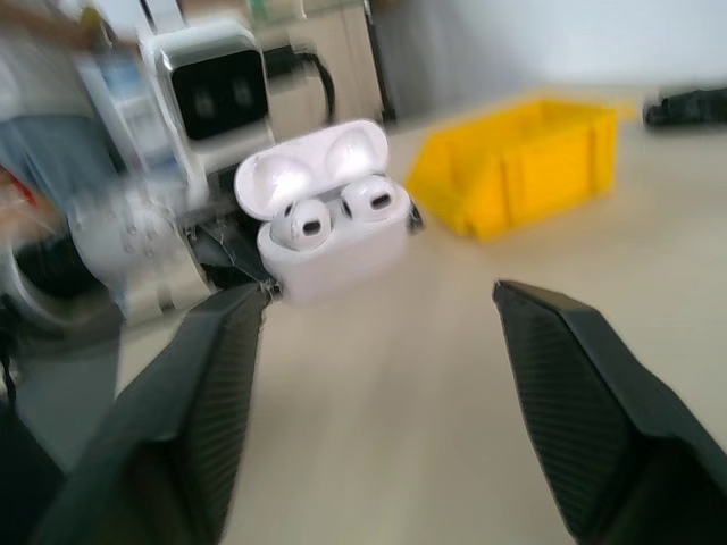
* **the point at (x=218, y=48) camera range (cm):** 18.5
* **the point at (x=191, y=240)/the point at (x=382, y=183) farther from lens:** point at (x=191, y=240)
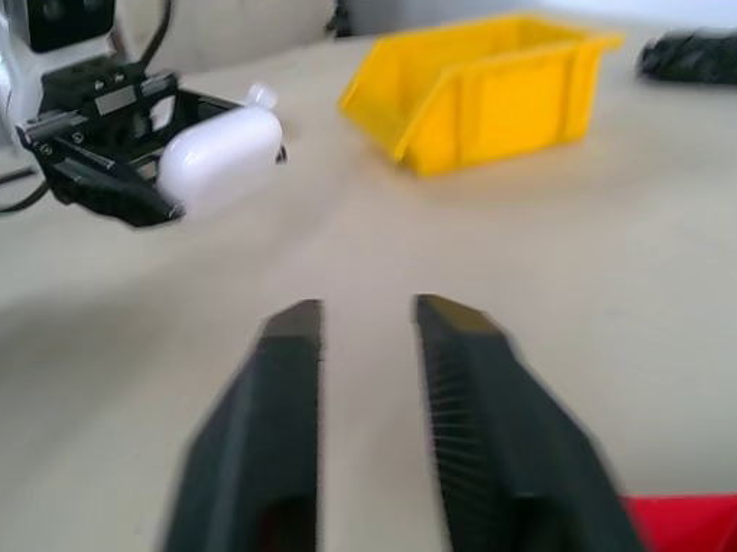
* **the point at (x=41, y=15) camera range (cm):** 22.4
* **the point at (x=698, y=545)/the point at (x=653, y=49) farther from lens:** point at (x=653, y=49)
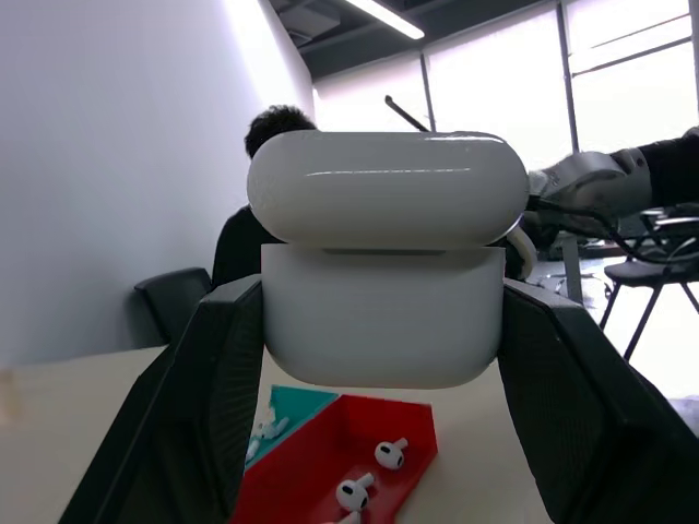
* **the point at (x=572, y=359) camera range (cm):** 6.4
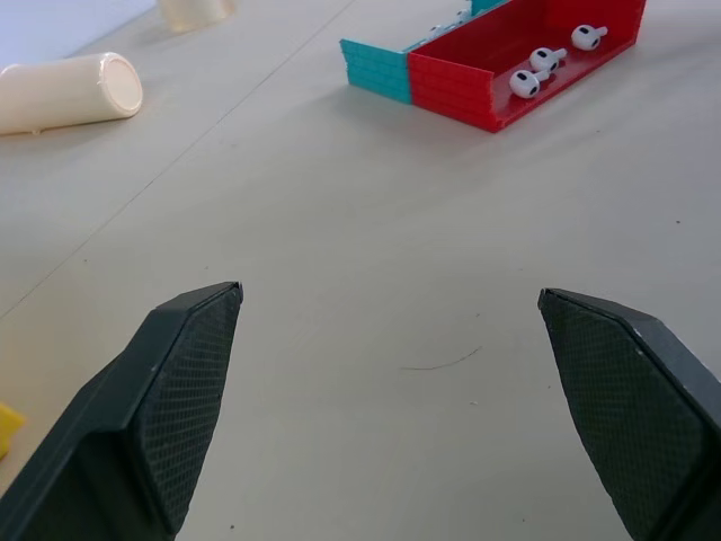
* **the point at (x=679, y=442) camera range (cm):** 6.0
